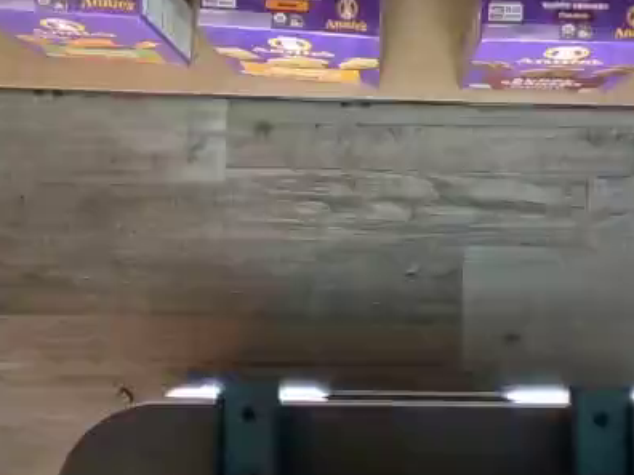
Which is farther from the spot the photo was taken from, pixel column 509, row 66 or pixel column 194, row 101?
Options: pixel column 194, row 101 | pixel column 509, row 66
pixel column 194, row 101
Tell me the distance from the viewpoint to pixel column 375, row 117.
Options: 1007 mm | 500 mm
1007 mm
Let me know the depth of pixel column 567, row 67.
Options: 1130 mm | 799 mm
799 mm
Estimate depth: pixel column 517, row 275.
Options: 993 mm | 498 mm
993 mm
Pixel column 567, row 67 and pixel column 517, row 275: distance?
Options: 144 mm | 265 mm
265 mm
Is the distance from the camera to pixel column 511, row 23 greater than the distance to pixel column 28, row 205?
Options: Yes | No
No
